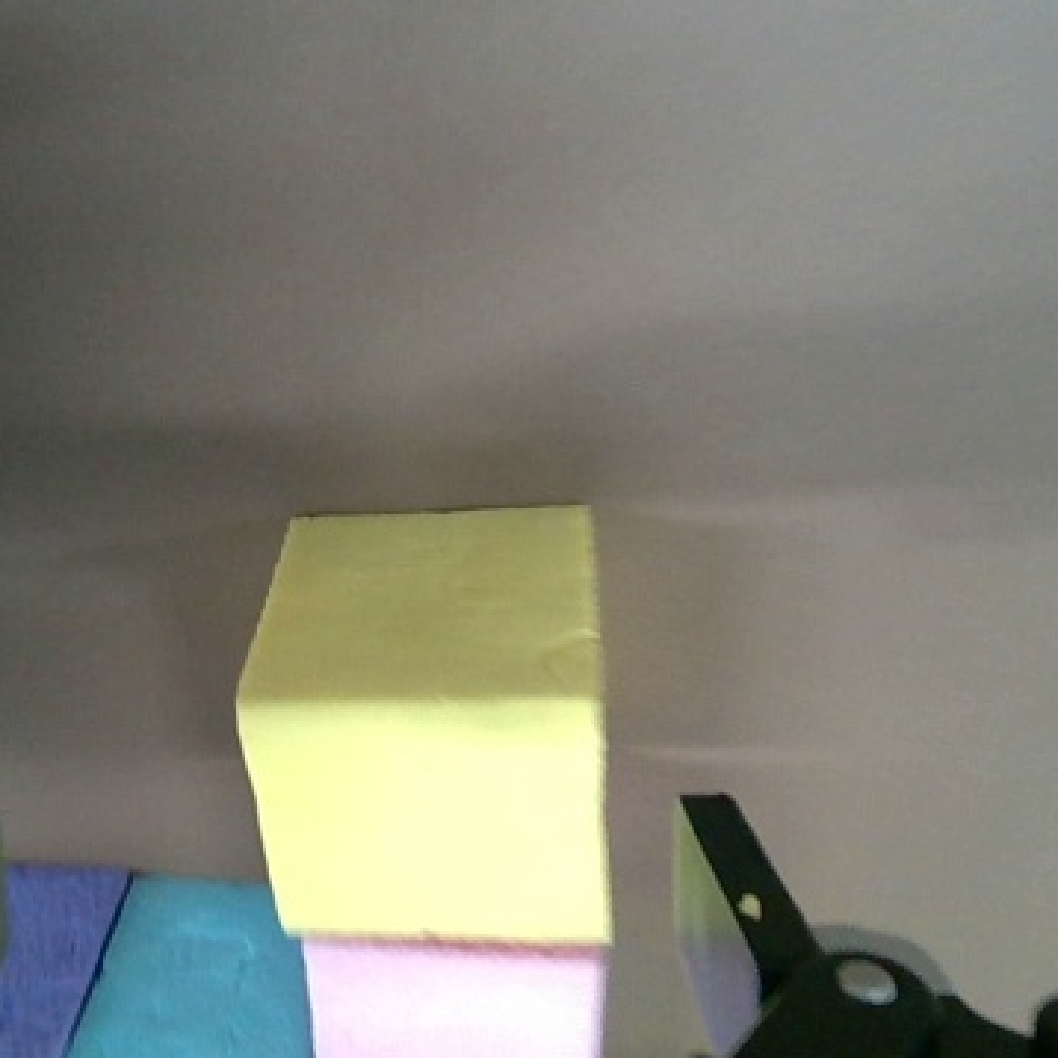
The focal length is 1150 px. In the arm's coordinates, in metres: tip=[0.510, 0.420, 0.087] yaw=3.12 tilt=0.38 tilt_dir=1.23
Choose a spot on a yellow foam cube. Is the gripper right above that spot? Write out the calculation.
Yellow foam cube: at (432, 725)
Spot straight below the gripper: (376, 660)
Error right in the picture ≈ 0.010 m
Error up in the picture ≈ -0.005 m
Picture right, in the arm's axes = (cos(yaw), sin(yaw)) = (cos(3.12), sin(3.12)) = (-1.000, 0.022)
Picture up, in the arm's axes = (-sin(yaw), cos(yaw)) = (-0.022, -1.000)
Move = error right × picture right + error up × picture up = 0.010 × (-1.000, 0.022) + (-0.005) × (-0.022, -1.000) = (-0.010, 0.005) m
New position = tip + move = (0.510, 0.420) + (-0.010, 0.005) = (0.500, 0.425) m
Length of the move = √((-0.010)² + 0.005²) = 0.011 m
Lined up (within 0.02 m)? 0.011 < 0.02, so yes
